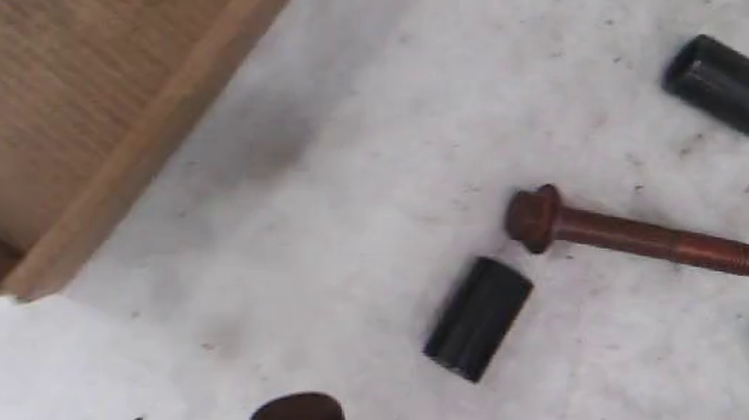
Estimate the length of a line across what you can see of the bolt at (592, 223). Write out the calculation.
Physical span ≈ 6.1 cm
Opposite edges: (508, 215), (718, 237)
Span in the image = √((718 − 508)² + (237 − 215)²) = 211 px
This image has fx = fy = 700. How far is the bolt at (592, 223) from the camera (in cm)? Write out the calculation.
Depth = focal length × physical span / span in the image = 700 × 6.1 / 211 = 20.2 cm
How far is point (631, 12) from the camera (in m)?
0.209
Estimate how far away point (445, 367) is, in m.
0.201
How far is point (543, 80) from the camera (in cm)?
20.9
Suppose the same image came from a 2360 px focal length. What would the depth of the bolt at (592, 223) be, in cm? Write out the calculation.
Depth = focal length × physical span / span in the image = 2360 × 6.1 / 211 = 68.2 cm
